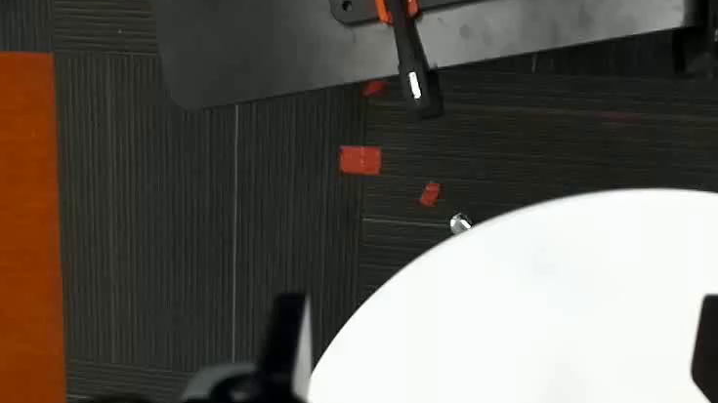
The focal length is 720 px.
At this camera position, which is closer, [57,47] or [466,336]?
[466,336]

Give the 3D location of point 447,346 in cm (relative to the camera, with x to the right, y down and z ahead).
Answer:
(7.1, 11.6, 56.4)

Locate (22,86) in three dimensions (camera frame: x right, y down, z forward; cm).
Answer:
(-63.6, -21.7, 137.7)

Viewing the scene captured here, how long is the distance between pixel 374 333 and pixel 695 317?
9.60 inches

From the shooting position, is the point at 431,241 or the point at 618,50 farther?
the point at 431,241

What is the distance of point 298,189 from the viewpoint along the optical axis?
4.308ft

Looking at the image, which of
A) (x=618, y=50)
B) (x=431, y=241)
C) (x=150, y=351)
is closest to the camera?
(x=618, y=50)

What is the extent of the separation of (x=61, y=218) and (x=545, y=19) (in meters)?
1.146

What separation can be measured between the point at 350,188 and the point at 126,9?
0.520 metres

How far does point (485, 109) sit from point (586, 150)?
0.184m

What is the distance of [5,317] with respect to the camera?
1.445 meters

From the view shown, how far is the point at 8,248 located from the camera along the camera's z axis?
1.425m

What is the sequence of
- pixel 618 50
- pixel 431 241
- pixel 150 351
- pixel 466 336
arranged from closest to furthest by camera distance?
pixel 466 336, pixel 618 50, pixel 431 241, pixel 150 351

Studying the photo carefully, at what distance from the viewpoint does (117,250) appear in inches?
54.58

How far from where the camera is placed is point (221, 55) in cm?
56.0

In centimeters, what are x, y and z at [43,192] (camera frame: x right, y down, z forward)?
(-61.1, -1.6, 139.7)

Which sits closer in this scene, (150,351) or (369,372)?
(369,372)

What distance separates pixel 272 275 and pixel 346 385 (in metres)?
0.776

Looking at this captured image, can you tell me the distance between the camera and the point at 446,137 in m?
1.258

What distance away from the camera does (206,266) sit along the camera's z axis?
136.0cm

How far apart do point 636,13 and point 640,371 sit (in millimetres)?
266

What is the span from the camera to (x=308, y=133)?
1297 mm

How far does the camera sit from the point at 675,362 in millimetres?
540
